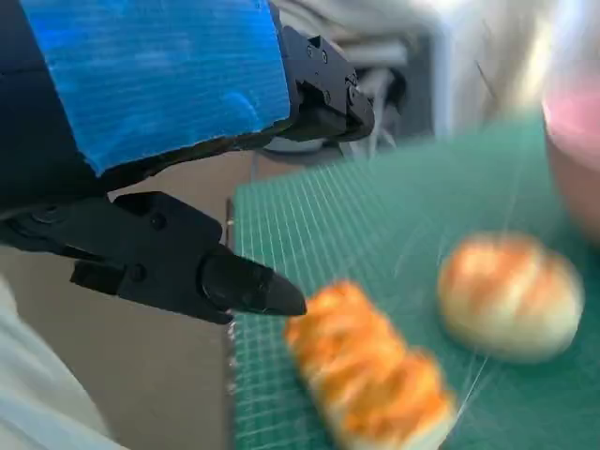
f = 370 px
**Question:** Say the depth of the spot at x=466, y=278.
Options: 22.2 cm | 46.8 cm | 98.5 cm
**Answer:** 22.2 cm

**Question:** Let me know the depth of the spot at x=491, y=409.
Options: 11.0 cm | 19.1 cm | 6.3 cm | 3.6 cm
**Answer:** 19.1 cm

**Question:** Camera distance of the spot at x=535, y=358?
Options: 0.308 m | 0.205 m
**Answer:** 0.205 m

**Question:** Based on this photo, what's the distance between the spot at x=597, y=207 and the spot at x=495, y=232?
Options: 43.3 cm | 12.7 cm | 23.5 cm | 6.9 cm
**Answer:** 6.9 cm

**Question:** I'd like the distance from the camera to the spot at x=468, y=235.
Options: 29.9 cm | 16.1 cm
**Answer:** 29.9 cm

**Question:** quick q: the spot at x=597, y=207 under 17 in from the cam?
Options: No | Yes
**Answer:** Yes

